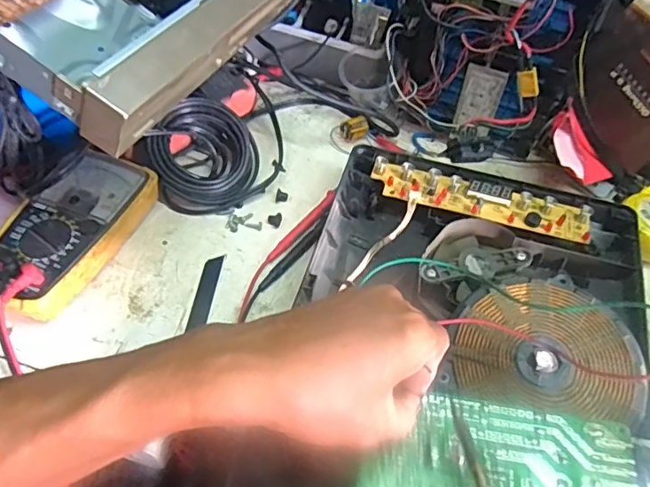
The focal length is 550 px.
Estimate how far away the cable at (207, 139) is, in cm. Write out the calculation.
Opposite edges: (141, 157), (259, 157)
Real size ≈ 11.5 cm
Size in the image = 259 - 141 = 118 px
Distance from the camera = focal length · real size / size in the image = 550 · 11.5 / 118 = 53.6 cm
